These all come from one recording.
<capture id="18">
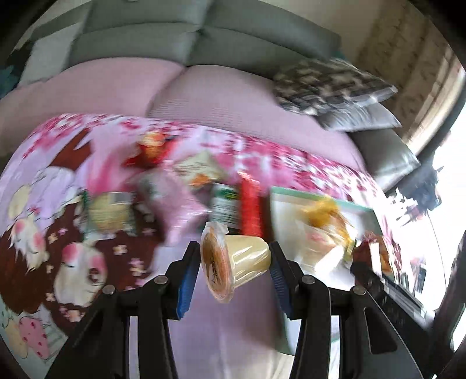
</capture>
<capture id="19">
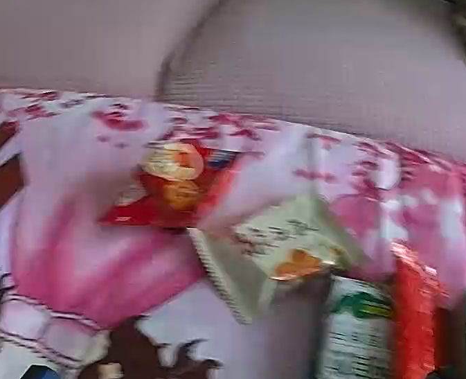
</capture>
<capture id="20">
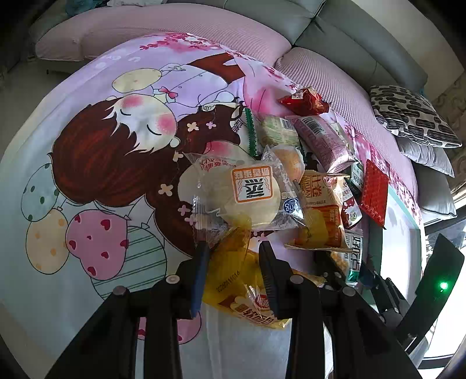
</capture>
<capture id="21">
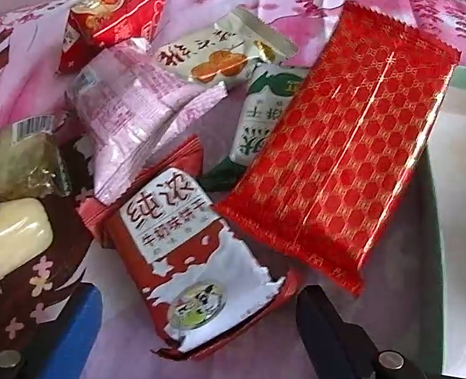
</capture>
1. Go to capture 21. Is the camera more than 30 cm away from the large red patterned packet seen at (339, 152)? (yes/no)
No
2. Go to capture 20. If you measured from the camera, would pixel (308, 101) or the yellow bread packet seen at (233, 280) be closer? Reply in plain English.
Of pixel (308, 101) and the yellow bread packet seen at (233, 280), the camera is closer to the yellow bread packet seen at (233, 280).
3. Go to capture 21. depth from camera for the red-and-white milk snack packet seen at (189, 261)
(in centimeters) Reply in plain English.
Measured from the camera, the red-and-white milk snack packet seen at (189, 261) is 11.9 cm away.
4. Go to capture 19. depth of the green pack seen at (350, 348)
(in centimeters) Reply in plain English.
The range from the camera to the green pack seen at (350, 348) is 19.2 cm.
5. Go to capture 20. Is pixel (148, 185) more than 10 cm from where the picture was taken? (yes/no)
Yes
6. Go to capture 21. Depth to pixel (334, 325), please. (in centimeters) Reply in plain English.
Seen from the camera, pixel (334, 325) lies at a depth of 8.8 cm.
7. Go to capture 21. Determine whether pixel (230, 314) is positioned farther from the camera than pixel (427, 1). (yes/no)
No
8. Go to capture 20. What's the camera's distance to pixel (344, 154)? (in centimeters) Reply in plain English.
Judging by eye, pixel (344, 154) is 19.7 cm from the camera.
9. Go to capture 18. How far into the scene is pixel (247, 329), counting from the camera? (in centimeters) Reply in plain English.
Judging by eye, pixel (247, 329) is 16.7 cm from the camera.
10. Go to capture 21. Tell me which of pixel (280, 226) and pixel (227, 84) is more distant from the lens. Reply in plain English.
Between pixel (280, 226) and pixel (227, 84), the greater distance from the camera belongs to pixel (227, 84).
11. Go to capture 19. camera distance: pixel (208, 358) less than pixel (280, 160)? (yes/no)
Yes
